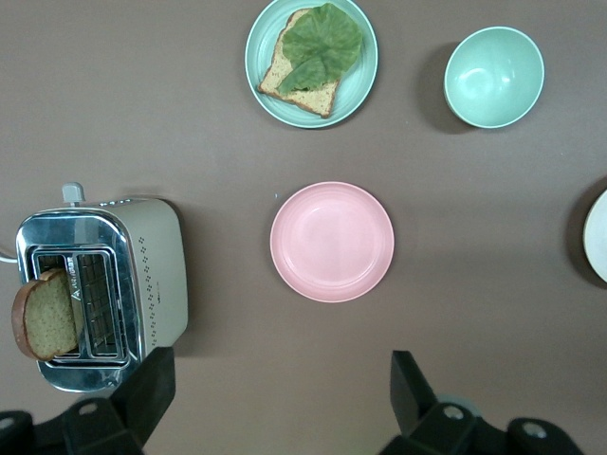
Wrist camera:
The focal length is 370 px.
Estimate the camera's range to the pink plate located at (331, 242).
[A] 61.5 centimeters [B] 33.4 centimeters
A
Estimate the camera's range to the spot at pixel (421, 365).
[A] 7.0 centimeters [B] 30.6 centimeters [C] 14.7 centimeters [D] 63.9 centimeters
D
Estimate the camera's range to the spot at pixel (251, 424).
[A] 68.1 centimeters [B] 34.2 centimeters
A
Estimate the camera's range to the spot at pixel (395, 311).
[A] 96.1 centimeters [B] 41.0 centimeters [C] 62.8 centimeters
C
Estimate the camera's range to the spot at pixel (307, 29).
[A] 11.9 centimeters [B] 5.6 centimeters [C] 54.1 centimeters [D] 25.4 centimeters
C
